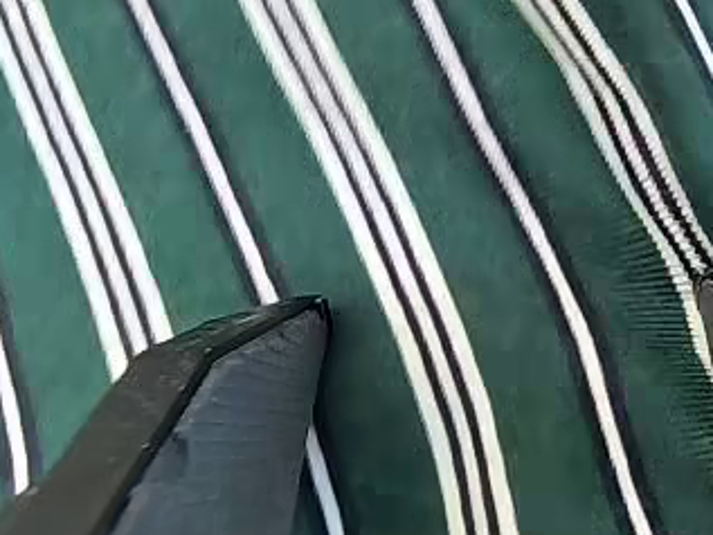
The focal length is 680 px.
1. Quick one: depth of point column 608, row 288? A rough figure will do. Reply in plain English.
Close to 9 centimeters.
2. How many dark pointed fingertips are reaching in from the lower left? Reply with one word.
One
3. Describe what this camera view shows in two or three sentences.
Green fabric with white and dark stripes fills the view, its stripes running diagonally and curving slightly. A dark, pointed gripper finger reaches in from the lower left, and a small part of another dark object shows at the right edge.
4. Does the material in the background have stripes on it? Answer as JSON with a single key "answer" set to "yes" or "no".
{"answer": "yes"}
